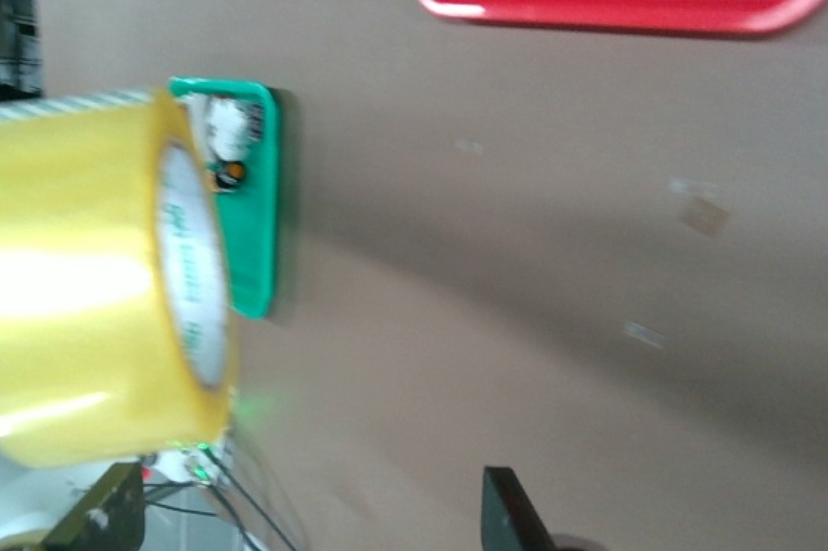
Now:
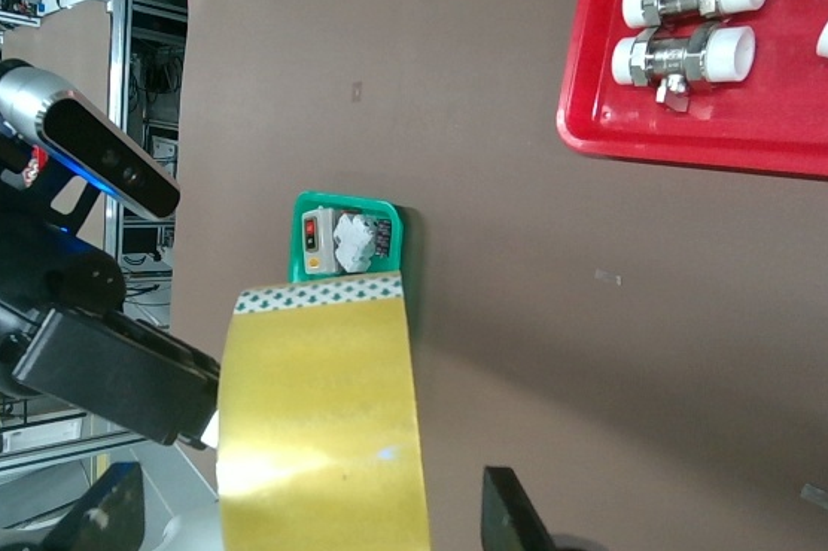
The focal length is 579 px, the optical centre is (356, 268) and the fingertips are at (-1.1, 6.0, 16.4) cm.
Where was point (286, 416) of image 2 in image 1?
[3, 218]
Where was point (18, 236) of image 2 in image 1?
out of view
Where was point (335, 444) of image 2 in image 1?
[56, 243]
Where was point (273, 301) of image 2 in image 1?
[13, 115]
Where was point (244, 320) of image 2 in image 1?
out of view
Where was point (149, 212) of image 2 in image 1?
out of view
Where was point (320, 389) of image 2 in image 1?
[42, 190]
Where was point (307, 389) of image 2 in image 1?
[27, 191]
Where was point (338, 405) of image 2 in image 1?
[60, 205]
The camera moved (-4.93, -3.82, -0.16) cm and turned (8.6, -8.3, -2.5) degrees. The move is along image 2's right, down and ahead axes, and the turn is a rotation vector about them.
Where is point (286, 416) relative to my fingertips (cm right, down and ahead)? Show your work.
In image 1: (3, 218)
Lens distortion: small
Corrected for the turn = (3, 218) rotated by (-8.6, 8.3, 2.5) degrees = (111, 293)
Shift in x = 111 - 286 = -175 px
Pixels from centre = 111 - 356 = -245 px
Depth = (focal length * move right - pixels from centre * move ahead) / shift = (579 * (-4.93) - (-245) * (-0.16)) / (-175) = (-2854.47 - 39.2) / (-175) = -2893.67 / (-175) = 16.5 cm
Right of the camera = (x - centre x) * depth / focal length = (286 - 356) * 16.5 / 579 = -2.0 cm
Down from the camera = (y - centre y) * depth / focal length = (416 - 268) * 16.5 / 579 = 4.2 cm
From the fingertips = (right, down, depth) - fingertips = (-2.0, 4.2, 16.5) - (-1.1, 6.0, 16.4) = (-0.9, -1.8, 0.1) cm
Between the fingers? maybe
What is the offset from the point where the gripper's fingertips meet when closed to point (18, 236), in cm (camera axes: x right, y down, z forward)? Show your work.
In image 1: out of view, so can't triangulate
Depth by eye ~ 29.4 cm
Right of the camera ~ -17.4 cm
Down from the camera ~ -1.7 cm
From the fingertips = (right, down, depth) - fingertips = (-17.4, -1.7, 29.4) - (-1.1, 6.0, 16.4) = (-16.3, -7.7, 13.0) cm
Between the fingers? no
